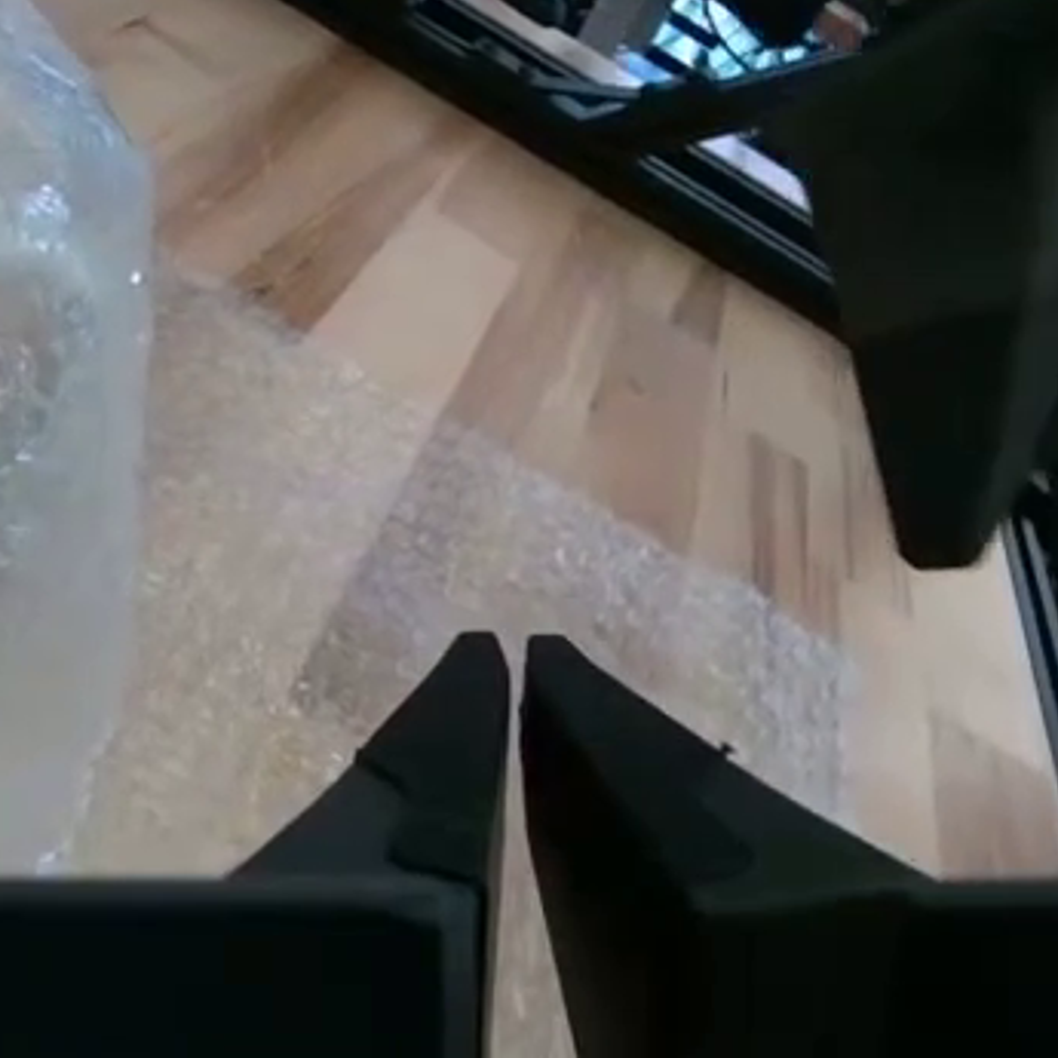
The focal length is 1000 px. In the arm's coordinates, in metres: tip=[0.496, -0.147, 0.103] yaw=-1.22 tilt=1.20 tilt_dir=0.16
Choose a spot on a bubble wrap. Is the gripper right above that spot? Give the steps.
Bubble wrap: at (363, 535)
Where the gripper would land: (243, 994)
Error right in the image: about 0.015 m
Error up in the image: about 0.114 m
Image right, in the arm's axes = (cos(yaw), sin(yaw)) = (cos(-1.22), sin(-1.22)) = (0.344, -0.939)
Image up, in the arm's axes = (-sin(yaw), cos(yaw)) = (0.939, 0.344)
Move = error right * image right + error up * image up = 0.015 * (0.344, -0.939) + 0.114 * (0.939, 0.344) = (0.112, 0.025) m
Target = tip + move = (0.496, -0.147) + (0.112, 0.025) = (0.608, -0.122) m
Length of the move = sqrt(0.112^2 + 0.025^2) = 0.115 m
Lined up (within 0.02 m)? 0.115 >= 0.02, so no
